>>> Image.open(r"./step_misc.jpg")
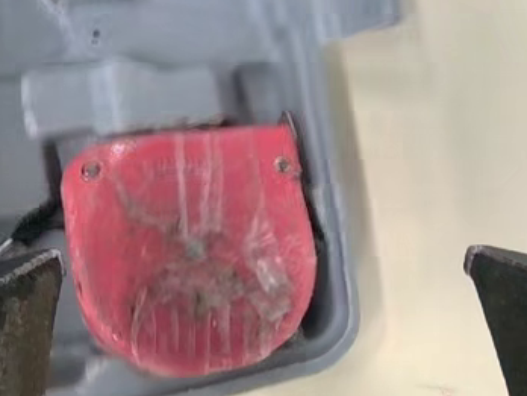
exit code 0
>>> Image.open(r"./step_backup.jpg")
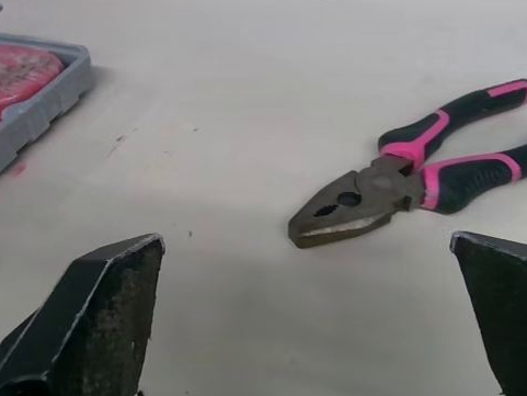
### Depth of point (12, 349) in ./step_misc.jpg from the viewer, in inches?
I'd say 2.9 inches.

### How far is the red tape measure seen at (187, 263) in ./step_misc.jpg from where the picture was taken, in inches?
The depth is 5.4 inches.

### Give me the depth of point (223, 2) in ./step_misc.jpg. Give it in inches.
6.6 inches, roughly.

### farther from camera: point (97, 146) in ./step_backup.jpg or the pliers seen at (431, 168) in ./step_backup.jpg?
It would be point (97, 146) in ./step_backup.jpg.

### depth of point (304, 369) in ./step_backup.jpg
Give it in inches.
5.3 inches.

